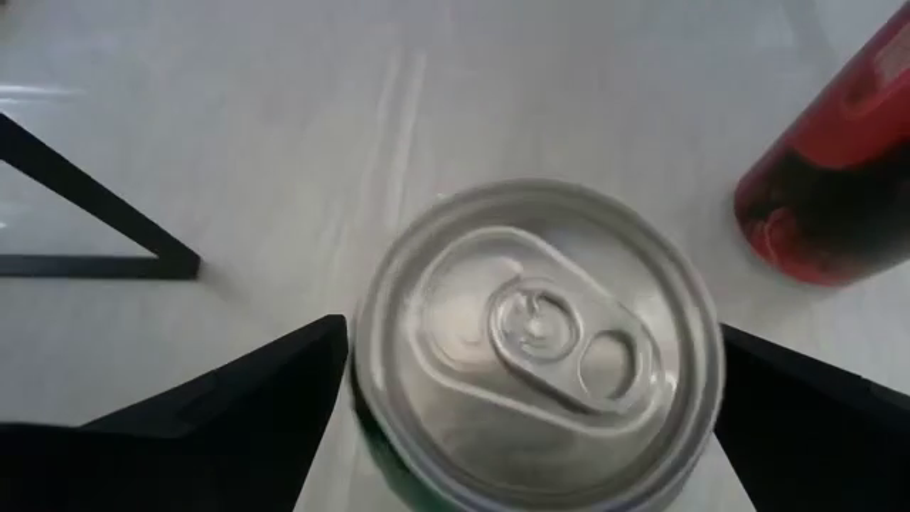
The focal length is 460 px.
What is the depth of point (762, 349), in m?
0.08
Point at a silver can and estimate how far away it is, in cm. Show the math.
Position in the image: (538, 347)
Endpoints: (354, 345), (721, 345)
Apparent size = 721 − 354 = 367 px
Actual size ≈ 6.9 cm
Depth = focal length × actual size / apparent size = 460 × 6.9 / 367 = 8.6 cm
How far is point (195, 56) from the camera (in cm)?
26.7
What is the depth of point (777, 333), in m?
0.19
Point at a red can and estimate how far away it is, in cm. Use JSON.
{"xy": [822, 192], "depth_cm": 16.0}
